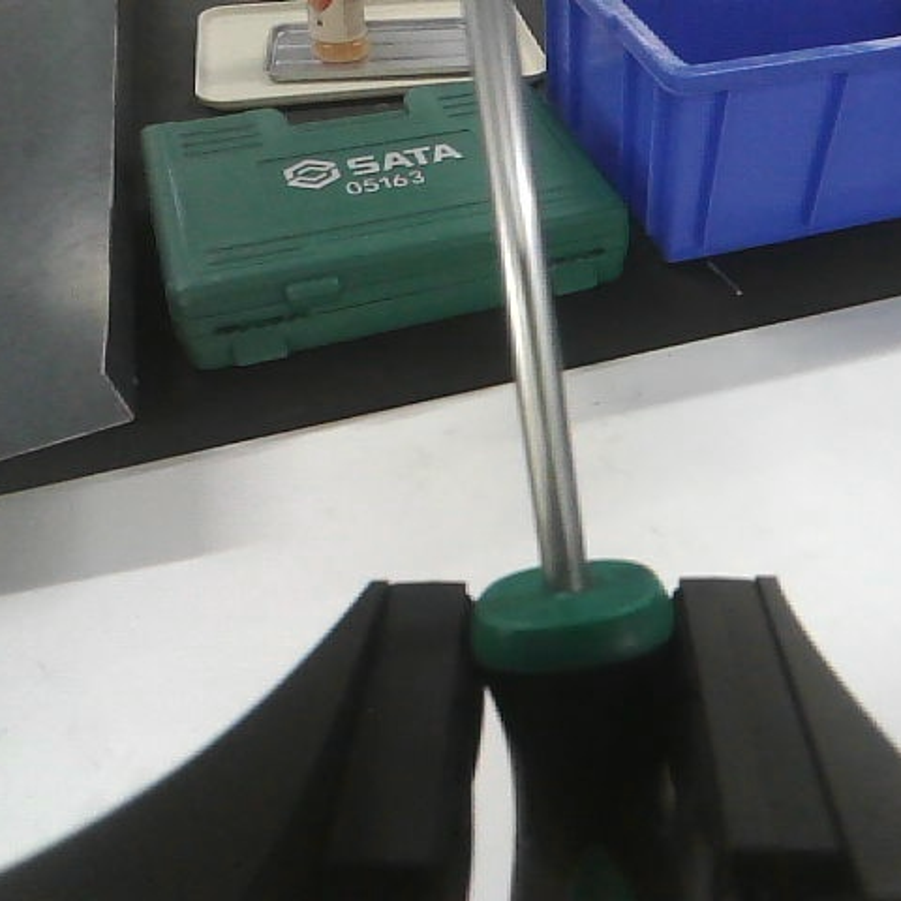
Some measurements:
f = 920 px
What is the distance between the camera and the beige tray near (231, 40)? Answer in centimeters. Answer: 107.4 cm.
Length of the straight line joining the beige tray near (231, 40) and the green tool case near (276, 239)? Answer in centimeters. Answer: 54.2 cm.
